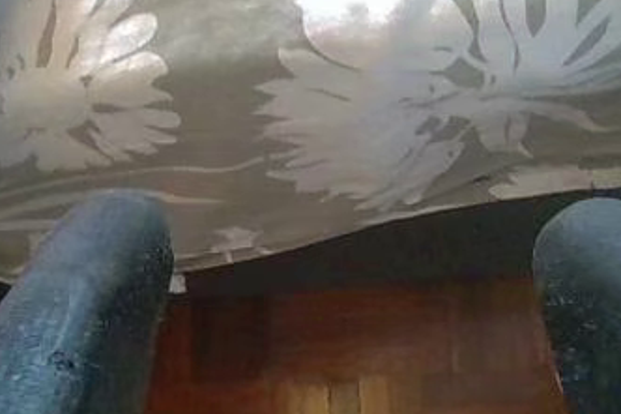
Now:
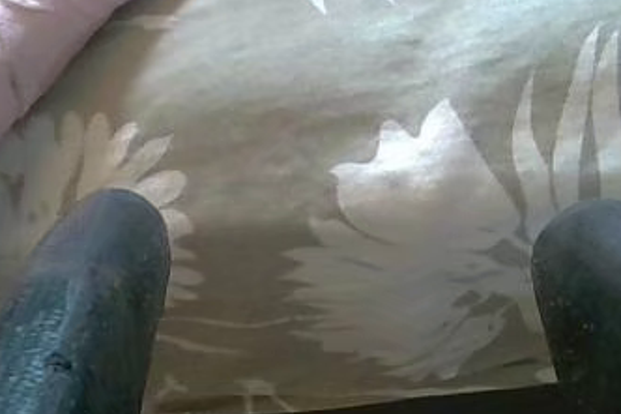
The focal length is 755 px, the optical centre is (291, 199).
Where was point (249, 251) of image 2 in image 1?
[223, 88]
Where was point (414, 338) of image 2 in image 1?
[381, 167]
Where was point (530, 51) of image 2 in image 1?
out of view
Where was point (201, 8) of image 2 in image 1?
out of view
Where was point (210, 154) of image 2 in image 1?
out of view
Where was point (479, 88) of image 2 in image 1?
out of view
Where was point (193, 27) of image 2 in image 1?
out of view
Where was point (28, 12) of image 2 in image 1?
out of view
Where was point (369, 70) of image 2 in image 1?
out of view
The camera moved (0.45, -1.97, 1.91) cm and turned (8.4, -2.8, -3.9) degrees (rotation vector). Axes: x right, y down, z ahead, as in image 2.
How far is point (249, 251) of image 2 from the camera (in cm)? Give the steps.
Same point in image 1: (223, 88)
Lens distortion: small
Without the rotation = (223, 88) rotated by (-8.4, 2.8, 3.9) degrees = (264, 197)
Shift in y = 197 - 251 = -54 px
Pixels from centre = 197 - 199 = -2 px
Depth = (focal length × move down - pixels from centre × move ahead) / shift = (755 × (-1.97) - (-2) × 1.91) / (-54) = (-1487.35 - (-3.82)) / (-54) = -1483.53 / (-54) = 27.5 cm
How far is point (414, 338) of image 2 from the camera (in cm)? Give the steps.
Same point in image 1: (381, 167)
Lens distortion: small
Without the rotation = (381, 167) rotated by (-8.4, 2.8, 3.9) degrees = (417, 286)
Shift in y = 286 - 338 = -52 px
Pixels from centre = 286 - 199 = 87 px
Depth = (focal length × move down - pixels from centre × move ahead) / shift = (755 × (-1.97) - 87 × 1.91) / (-52) = (-1487.35 - 166.17) / (-52) = -1653.52 / (-52) = 31.8 cm
